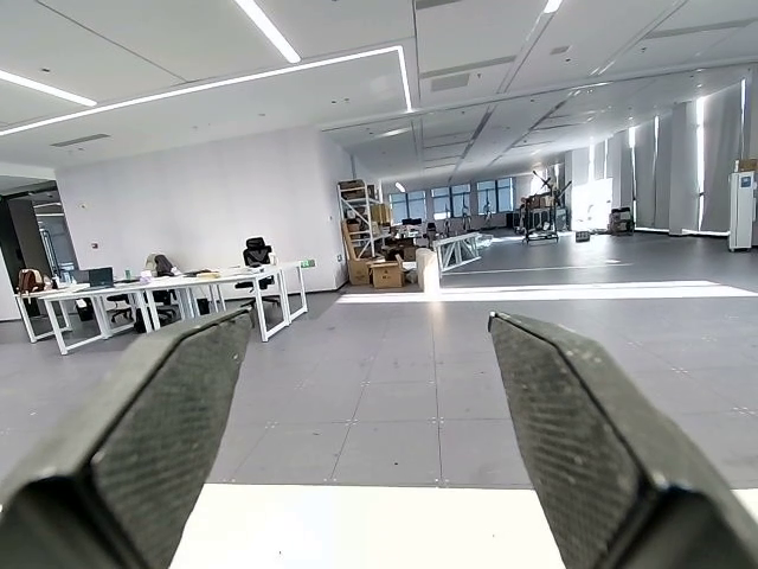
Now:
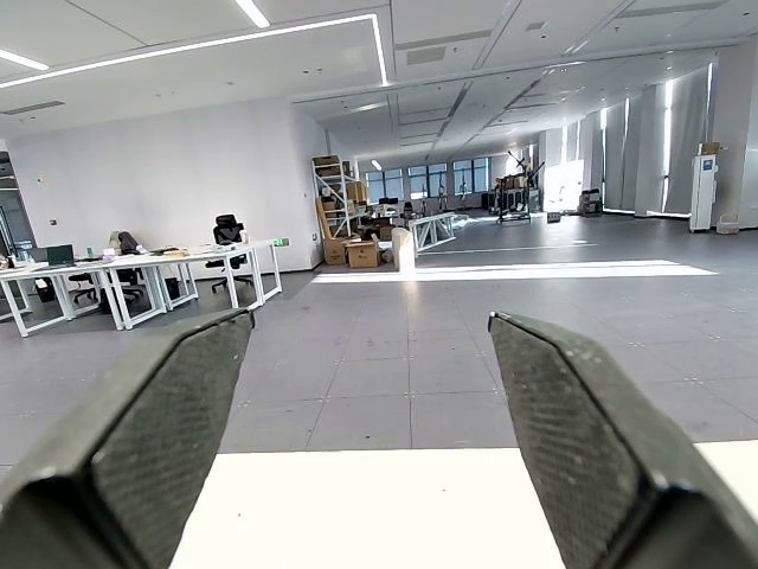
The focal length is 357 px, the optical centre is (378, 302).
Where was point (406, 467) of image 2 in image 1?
[450, 509]
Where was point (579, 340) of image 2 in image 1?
on the gripper
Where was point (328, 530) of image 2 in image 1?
out of view
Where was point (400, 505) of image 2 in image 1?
[447, 551]
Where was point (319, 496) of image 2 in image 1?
[360, 536]
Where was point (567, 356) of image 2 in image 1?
on the gripper
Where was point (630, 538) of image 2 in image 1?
on the gripper
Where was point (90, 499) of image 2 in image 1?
on the gripper
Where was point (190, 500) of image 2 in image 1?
on the gripper
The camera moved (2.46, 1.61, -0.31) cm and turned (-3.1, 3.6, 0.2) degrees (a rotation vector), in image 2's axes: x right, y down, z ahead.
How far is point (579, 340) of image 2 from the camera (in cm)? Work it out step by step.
Same point in image 1: it moves with the camera, so can't triangulate
Estimated depth ≈ 7.0 cm
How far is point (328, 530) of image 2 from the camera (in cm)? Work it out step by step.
Same point in image 1: out of view, so can't triangulate
Estimated depth ≈ 39.0 cm
